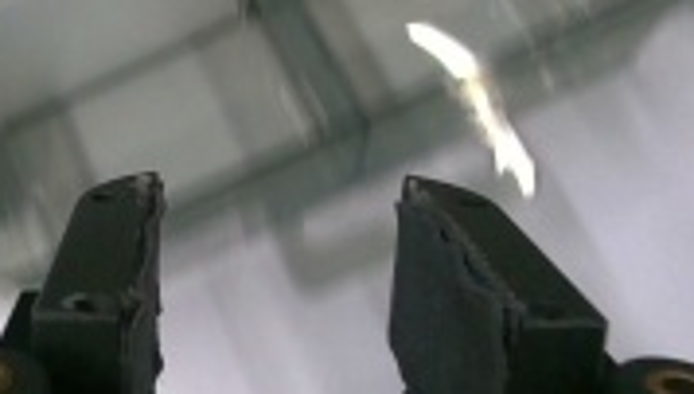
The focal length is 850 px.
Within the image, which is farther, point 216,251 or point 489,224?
point 216,251

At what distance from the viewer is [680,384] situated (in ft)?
0.23

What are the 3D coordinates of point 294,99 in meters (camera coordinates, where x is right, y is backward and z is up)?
(-0.012, -0.179, 0.020)

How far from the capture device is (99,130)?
17.4 cm

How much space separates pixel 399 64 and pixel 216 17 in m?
0.04

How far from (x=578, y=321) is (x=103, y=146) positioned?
4.92 inches

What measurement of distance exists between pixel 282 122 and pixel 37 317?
0.11 m

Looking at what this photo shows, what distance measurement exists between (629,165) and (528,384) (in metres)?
0.12

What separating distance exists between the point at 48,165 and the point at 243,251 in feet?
0.15

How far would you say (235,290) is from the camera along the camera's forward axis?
0.554ft

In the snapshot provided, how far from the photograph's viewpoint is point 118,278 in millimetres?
73

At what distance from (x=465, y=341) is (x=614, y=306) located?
0.10 meters

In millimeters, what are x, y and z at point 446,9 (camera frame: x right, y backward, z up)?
(20, -187, 40)

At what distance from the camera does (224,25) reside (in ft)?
0.59

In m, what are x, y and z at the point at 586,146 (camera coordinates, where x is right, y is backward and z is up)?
(0.047, -0.181, 0.010)

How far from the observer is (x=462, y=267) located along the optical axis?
8.2cm

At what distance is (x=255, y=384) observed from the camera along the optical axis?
6.44 inches

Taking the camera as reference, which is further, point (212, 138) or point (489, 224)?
point (212, 138)

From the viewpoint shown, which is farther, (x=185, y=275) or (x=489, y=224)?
(x=185, y=275)

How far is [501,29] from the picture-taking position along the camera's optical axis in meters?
0.18

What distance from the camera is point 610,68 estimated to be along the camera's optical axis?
7.33 inches
